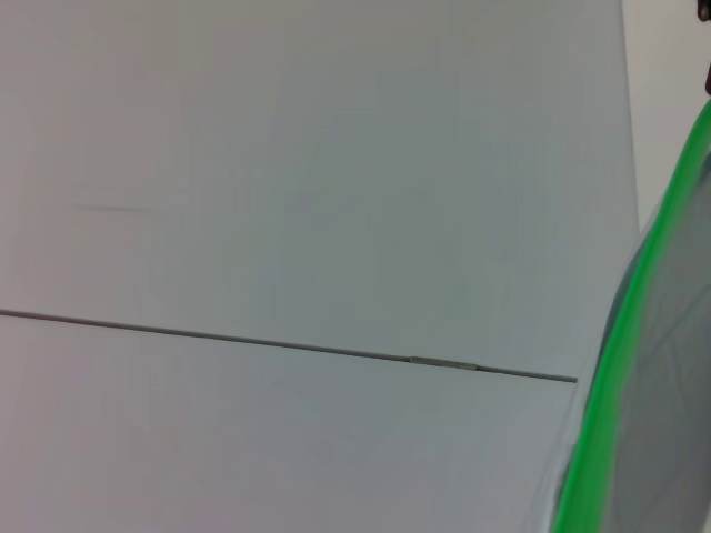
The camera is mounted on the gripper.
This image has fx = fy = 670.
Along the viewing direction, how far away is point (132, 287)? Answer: 47.7 cm.
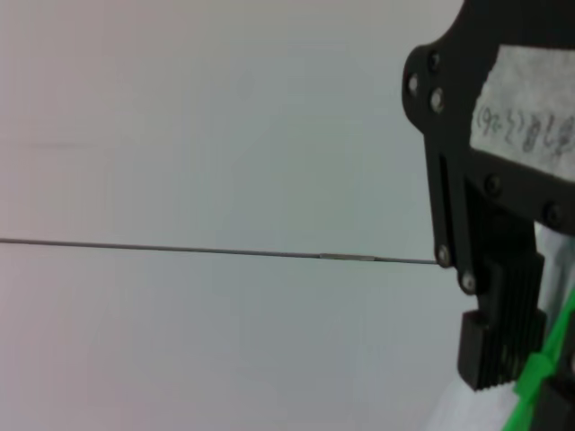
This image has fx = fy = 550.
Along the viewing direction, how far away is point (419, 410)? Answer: 43.6 cm.
